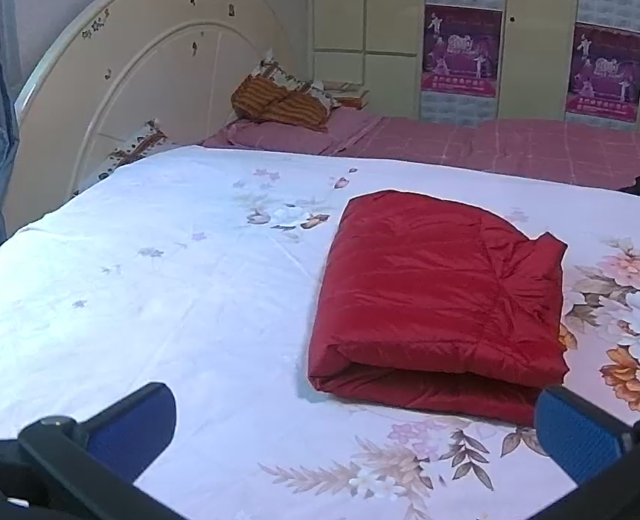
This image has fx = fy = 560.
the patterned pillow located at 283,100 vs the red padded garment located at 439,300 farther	patterned pillow
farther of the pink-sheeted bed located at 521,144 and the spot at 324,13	spot at 324,13
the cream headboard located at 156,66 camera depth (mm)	1494
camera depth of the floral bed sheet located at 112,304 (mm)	619
